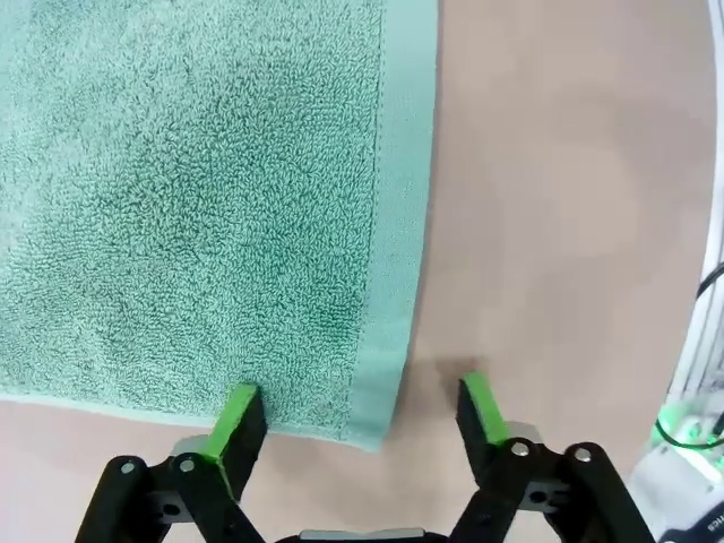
- I'm checking: the spot at pixel x=394, y=482 further than 13 inches from the camera?
- nope
- What's the range from the camera to the spot at pixel x=382, y=106? Reply in plain English.
- Around 4.6 inches.
- How far from the camera would you say the spot at pixel x=465, y=406 is? Reply in plain English.
- Roughly 5.1 inches.
- quick q: the spot at pixel x=299, y=253 under 10 inches from the cam?
- yep
